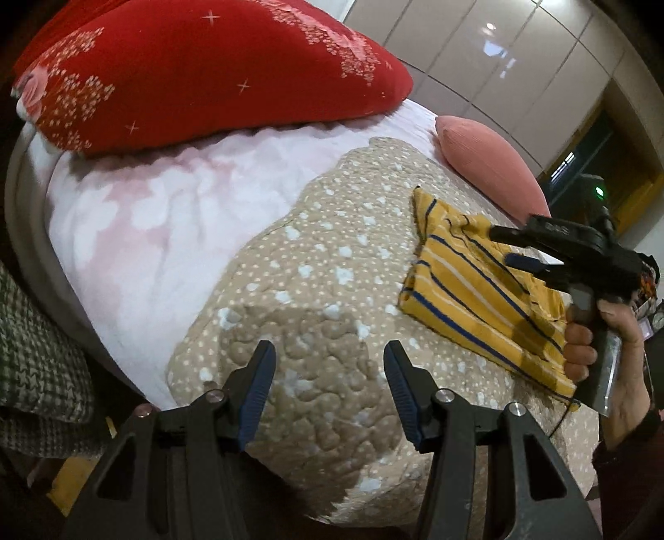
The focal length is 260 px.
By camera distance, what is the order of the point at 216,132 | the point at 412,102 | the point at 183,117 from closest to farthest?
the point at 183,117 < the point at 216,132 < the point at 412,102

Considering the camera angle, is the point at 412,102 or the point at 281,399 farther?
the point at 412,102

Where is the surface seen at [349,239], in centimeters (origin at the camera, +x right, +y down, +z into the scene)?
(1.9, -3.8, 24.4)

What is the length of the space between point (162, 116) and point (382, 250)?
270 mm

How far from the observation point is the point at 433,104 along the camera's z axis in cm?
163.4

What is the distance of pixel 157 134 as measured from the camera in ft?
0.623

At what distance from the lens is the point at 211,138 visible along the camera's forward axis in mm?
268

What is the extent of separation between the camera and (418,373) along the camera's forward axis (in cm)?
9.1

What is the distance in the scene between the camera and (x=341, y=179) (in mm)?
312

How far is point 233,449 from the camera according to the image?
6.2cm

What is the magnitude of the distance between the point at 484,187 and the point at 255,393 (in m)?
0.696

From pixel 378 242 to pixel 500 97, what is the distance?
2.213 metres

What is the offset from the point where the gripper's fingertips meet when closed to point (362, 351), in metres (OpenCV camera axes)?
(0.024, 0.017, 0.047)

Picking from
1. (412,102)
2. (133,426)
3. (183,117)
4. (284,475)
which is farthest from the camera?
(412,102)

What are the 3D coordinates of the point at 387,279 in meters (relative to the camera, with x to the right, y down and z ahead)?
(0.054, 0.000, 0.235)

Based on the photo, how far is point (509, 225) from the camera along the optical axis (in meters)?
0.533

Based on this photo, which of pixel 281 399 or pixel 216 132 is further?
pixel 216 132

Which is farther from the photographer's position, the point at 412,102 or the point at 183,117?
the point at 412,102

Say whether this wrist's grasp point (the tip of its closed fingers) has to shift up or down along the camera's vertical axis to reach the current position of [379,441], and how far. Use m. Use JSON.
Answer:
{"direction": "down", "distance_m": 0.078}

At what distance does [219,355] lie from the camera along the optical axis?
14.5cm

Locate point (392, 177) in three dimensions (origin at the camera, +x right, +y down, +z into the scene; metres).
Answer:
(0.099, -0.159, 0.371)

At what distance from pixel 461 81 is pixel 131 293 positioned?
7.724ft

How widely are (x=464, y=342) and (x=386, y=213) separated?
0.183 m

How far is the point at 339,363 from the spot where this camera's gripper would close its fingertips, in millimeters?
43

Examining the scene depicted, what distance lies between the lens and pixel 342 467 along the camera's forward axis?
0.142 m

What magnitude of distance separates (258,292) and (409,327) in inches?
5.00

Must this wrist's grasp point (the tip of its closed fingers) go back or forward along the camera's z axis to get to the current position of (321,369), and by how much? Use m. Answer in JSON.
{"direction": "forward", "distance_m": 0.030}
